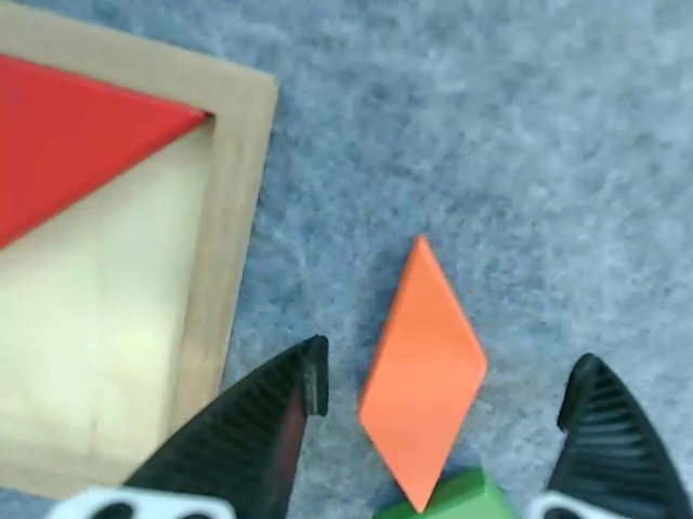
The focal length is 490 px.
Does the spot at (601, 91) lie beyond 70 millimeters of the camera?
Yes.
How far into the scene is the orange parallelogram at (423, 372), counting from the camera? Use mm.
117 millimeters.
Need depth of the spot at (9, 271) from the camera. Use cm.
11.8 centimeters.
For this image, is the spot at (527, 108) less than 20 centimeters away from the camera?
Yes.
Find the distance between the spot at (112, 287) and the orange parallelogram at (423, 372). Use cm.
7.8 centimeters.
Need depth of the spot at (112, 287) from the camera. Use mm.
119 millimeters.
